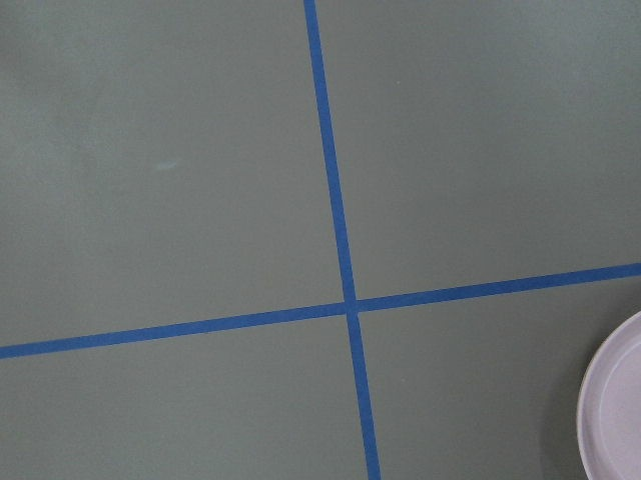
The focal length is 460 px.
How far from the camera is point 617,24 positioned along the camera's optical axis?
401mm

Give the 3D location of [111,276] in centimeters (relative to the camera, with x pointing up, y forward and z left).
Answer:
(-3.0, 40.1, 18.0)

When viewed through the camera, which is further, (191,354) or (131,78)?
(131,78)

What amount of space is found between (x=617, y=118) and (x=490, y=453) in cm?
29.9

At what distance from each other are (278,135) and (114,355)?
235 millimetres

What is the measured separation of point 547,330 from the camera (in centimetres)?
38.0

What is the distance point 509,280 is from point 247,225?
0.735ft

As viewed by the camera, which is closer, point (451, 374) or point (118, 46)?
point (451, 374)

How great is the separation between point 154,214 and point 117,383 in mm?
147

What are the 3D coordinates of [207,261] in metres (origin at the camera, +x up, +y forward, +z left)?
(-0.017, 0.398, 0.097)

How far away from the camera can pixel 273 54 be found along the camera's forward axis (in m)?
0.413

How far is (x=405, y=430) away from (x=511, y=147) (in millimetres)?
253

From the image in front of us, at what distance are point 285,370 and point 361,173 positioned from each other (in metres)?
0.178

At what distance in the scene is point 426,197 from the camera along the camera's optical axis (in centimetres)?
39.5

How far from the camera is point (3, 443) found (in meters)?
0.392

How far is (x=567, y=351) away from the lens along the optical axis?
1.239 ft

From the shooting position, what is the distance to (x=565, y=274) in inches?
15.09

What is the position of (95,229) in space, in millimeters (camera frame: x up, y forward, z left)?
(11, 406, 196)

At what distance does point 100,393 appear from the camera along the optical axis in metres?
0.392

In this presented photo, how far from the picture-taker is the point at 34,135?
1.367 feet

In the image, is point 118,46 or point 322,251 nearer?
point 322,251
